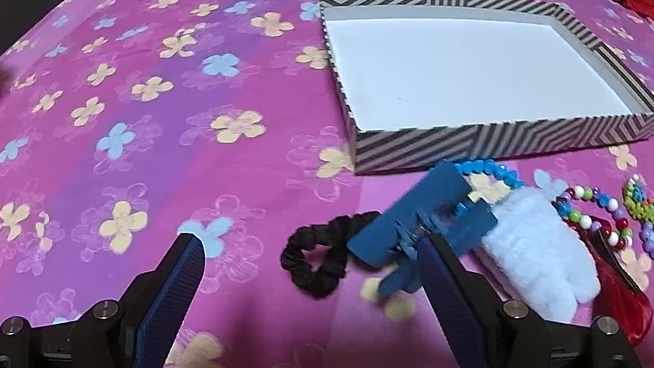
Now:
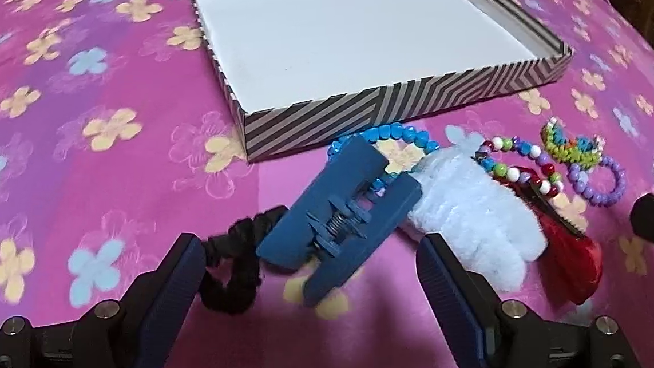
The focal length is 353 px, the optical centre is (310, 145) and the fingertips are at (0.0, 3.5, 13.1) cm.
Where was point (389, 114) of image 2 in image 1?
[484, 150]
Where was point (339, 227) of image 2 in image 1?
[419, 235]
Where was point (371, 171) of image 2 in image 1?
[454, 194]
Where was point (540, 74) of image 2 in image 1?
[630, 130]
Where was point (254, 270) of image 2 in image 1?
[341, 263]
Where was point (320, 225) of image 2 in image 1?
[405, 231]
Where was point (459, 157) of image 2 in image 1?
[538, 197]
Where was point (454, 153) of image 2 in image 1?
[534, 192]
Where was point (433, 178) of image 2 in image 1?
[510, 211]
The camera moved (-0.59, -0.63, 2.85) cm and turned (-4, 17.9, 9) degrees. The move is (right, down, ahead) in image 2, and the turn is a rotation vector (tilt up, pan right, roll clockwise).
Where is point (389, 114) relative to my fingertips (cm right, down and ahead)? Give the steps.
In image 1: (484, 150)
Lens distortion: too large to triangulate
Estimated depth ≈ 21.5 cm
Right of the camera = (x − centre x) × depth / focal length = (389 − 310) × 21.5 / 353 = 4.8 cm
Down from the camera = (y − centre y) × depth / focal length = (114 − 145) × 21.5 / 353 = -1.9 cm
Offset = (right, down, depth) − fingertips = (4.8, -1.9, 21.5) − (0.0, 3.5, 13.1) = (4.8, -5.4, 8.4) cm
Would closing now pinch that exact spot? no
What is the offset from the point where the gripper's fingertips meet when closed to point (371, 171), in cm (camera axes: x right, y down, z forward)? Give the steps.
In image 1: (454, 194)
Lens distortion: too large to triangulate
Estimated depth ≈ 14.6 cm
Right of the camera = (x − centre x) × depth / focal length = (371 − 310) × 14.6 / 353 = 2.5 cm
Down from the camera = (y − centre y) × depth / focal length = (171 − 145) × 14.6 / 353 = 1.1 cm
Offset = (right, down, depth) − fingertips = (2.5, 1.1, 14.6) − (0.0, 3.5, 13.1) = (2.5, -2.4, 1.5) cm
Would closing now pinch that exact spot? no
